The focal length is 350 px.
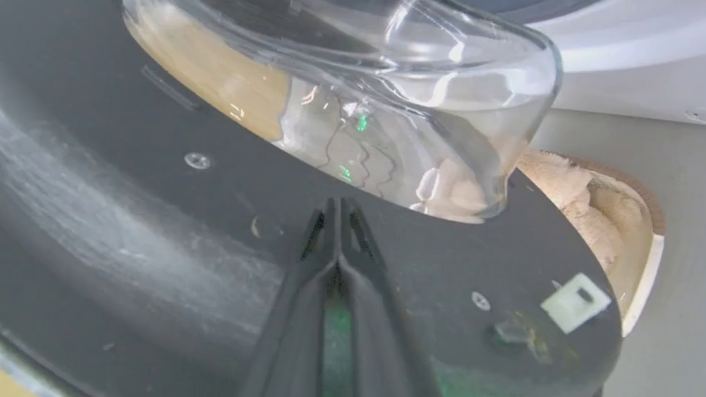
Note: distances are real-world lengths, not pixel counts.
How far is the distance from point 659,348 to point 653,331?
2.3 centimetres

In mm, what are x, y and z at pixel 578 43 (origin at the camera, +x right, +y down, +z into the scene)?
(213, -147, 331)

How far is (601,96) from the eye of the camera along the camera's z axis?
43.7cm

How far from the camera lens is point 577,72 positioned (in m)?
0.372

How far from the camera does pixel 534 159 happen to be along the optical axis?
1.420 feet

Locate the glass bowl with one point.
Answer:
(374, 77)

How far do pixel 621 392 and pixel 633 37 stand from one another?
1.571 ft

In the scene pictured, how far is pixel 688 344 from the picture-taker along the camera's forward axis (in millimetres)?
456

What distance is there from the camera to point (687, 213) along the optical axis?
466 millimetres

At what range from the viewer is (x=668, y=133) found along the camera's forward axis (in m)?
0.482

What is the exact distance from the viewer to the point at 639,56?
30.7 centimetres

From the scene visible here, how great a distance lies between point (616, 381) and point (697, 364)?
9.8cm

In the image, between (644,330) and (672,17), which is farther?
(644,330)

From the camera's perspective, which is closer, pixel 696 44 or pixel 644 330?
pixel 696 44

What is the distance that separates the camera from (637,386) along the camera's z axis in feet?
1.607

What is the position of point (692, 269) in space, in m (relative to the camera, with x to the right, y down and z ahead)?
(0.439, 0.092, 0.461)

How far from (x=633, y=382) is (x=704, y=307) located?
5.38 inches
